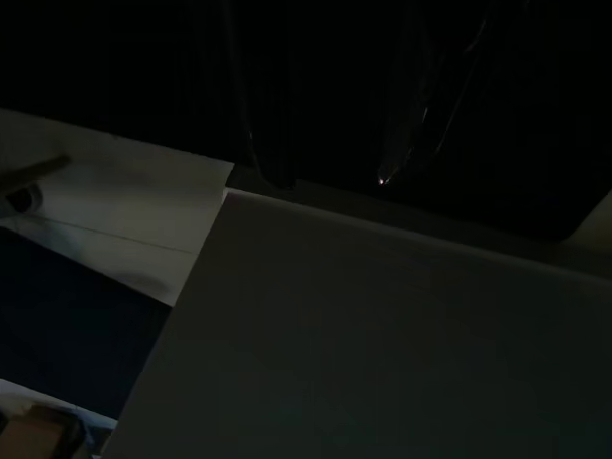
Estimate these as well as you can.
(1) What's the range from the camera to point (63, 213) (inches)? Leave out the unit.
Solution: 35.5
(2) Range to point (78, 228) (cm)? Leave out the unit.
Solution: 91.7
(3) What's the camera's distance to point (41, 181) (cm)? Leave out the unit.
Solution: 84.3
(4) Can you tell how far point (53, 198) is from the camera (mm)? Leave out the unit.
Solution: 873
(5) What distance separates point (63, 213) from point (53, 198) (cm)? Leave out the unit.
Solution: 4.3
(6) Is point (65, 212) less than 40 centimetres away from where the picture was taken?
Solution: no
